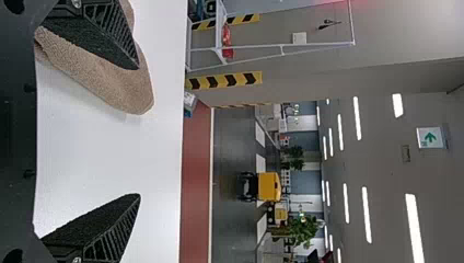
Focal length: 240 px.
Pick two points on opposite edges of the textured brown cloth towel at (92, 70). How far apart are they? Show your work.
Actual span ~ 15.1 cm
Endpoints: (41, 62), (150, 81)
Span in pixels = sqrt((150 - 41)**2 + (81 - 62)**2) = 111 px
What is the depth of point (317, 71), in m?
2.106
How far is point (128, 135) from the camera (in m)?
0.402
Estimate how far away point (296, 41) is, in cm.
219.7
